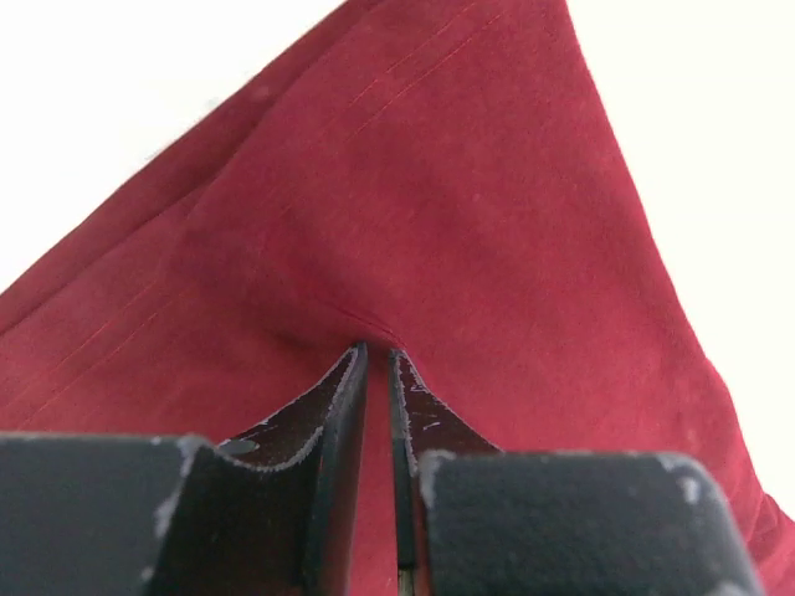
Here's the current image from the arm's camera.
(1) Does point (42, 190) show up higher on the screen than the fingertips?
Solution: yes
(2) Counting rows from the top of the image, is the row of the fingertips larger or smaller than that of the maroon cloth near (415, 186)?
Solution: larger
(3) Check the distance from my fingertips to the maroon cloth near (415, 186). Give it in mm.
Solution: 53
